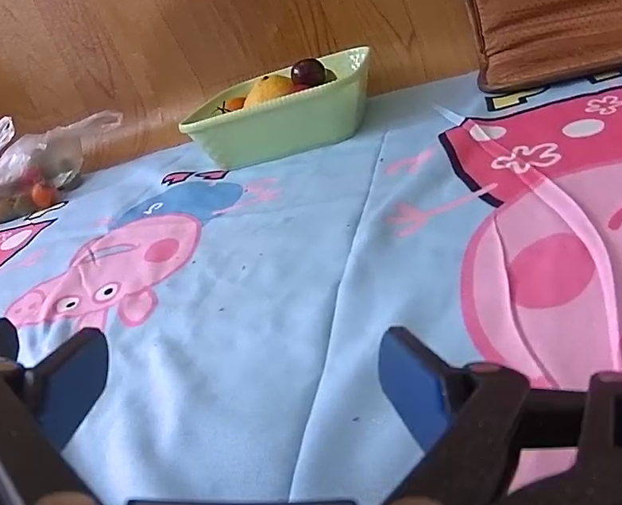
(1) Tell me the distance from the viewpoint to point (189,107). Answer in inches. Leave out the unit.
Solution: 26.9
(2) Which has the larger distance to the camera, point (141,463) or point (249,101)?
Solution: point (249,101)
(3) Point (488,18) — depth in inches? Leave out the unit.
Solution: 21.0
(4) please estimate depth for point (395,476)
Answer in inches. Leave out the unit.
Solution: 7.3
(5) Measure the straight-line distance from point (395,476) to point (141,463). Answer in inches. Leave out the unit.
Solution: 4.1
